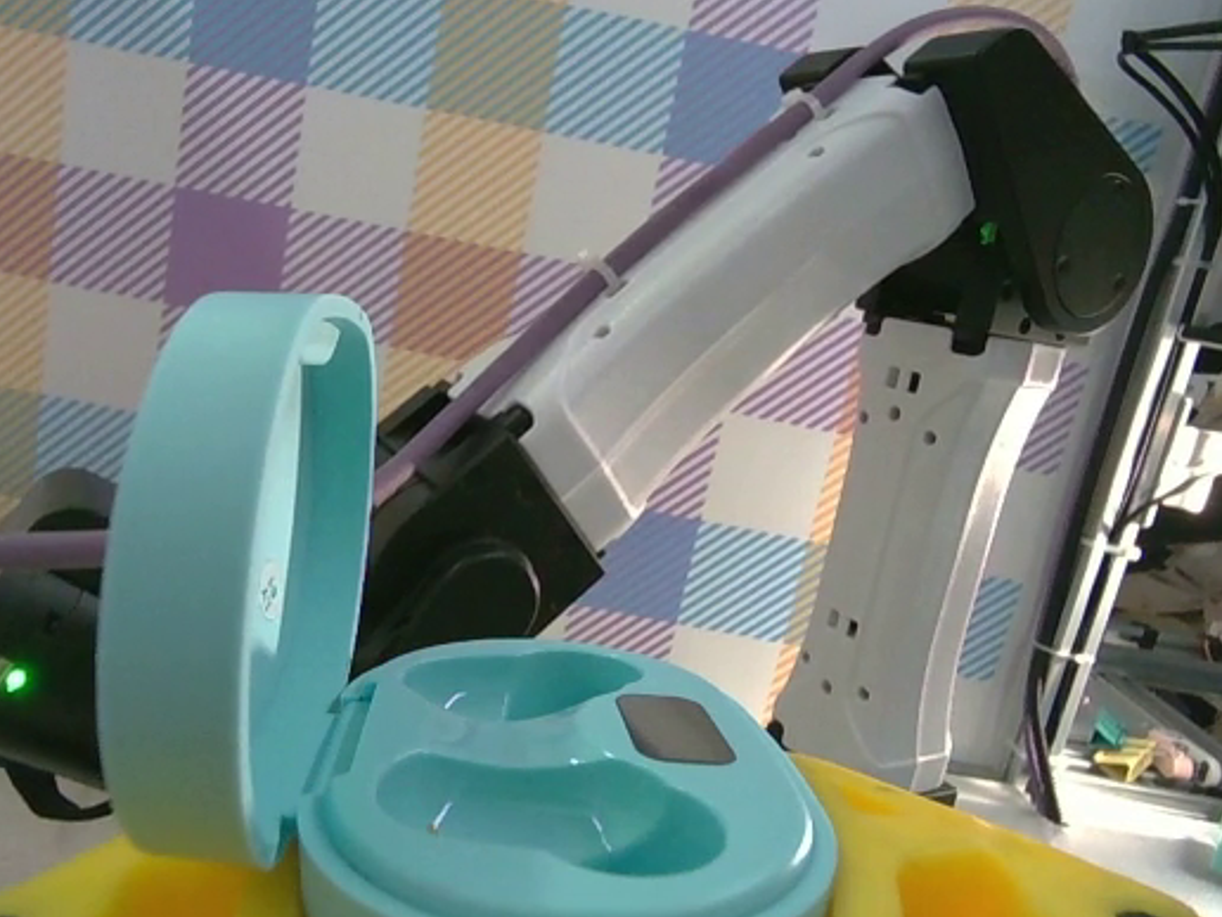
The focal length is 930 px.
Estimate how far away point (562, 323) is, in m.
0.281
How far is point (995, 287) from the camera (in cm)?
32.2
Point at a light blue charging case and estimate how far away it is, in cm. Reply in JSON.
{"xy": [612, 783], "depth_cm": 7.2}
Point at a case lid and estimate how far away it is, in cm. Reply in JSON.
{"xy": [240, 522], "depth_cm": 5.4}
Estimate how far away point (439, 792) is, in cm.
7.1
